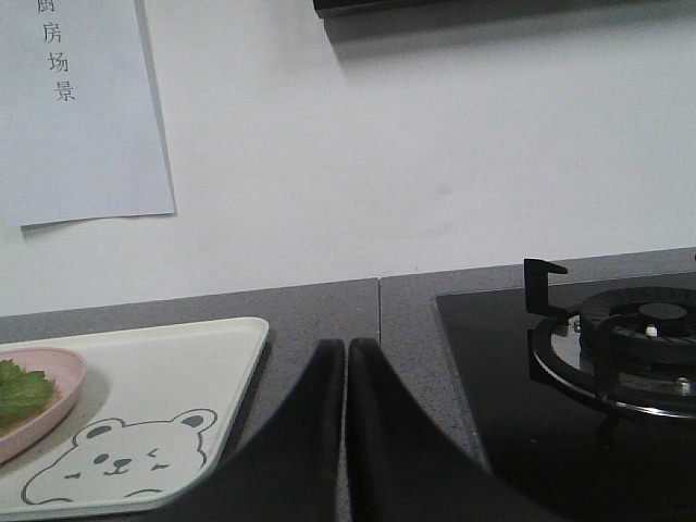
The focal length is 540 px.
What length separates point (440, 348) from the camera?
45.6 centimetres

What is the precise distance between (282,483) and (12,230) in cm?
77.4

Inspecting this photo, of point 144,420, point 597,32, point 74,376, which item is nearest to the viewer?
point 144,420

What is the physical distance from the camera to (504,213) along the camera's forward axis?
27.47 inches

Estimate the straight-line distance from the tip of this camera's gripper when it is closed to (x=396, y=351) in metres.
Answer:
0.349

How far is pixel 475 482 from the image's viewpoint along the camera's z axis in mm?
66

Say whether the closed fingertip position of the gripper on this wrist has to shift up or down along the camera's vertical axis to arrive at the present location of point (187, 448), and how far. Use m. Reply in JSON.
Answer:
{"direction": "down", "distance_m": 0.107}

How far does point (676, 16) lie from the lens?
2.077ft

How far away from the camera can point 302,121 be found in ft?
2.200

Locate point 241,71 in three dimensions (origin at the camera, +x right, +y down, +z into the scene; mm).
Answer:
(-129, -209, 653)

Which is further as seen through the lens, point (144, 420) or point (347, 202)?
point (347, 202)

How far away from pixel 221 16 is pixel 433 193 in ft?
1.096

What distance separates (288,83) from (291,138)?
67 millimetres

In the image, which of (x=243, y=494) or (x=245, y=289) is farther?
(x=245, y=289)

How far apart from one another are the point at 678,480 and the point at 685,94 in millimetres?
534

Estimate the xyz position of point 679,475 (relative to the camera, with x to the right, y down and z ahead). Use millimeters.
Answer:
(173, 122, 282)

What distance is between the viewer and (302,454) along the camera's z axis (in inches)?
2.86

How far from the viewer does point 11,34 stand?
631 mm

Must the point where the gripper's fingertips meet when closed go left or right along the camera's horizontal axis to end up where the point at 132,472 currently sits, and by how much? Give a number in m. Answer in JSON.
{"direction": "left", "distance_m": 0.138}

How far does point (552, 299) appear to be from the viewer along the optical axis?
0.565 metres

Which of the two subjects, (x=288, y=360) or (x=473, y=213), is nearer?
(x=288, y=360)

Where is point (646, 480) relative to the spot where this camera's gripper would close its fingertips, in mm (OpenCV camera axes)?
(155, 94, 162)

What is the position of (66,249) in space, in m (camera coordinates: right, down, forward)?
(-0.373, 0.008, 0.715)

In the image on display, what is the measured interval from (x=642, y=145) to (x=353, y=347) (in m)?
0.674

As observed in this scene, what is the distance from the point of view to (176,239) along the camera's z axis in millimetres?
714

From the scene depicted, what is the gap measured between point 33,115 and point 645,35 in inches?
29.11

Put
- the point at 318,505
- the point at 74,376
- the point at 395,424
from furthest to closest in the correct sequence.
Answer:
the point at 74,376 → the point at 395,424 → the point at 318,505
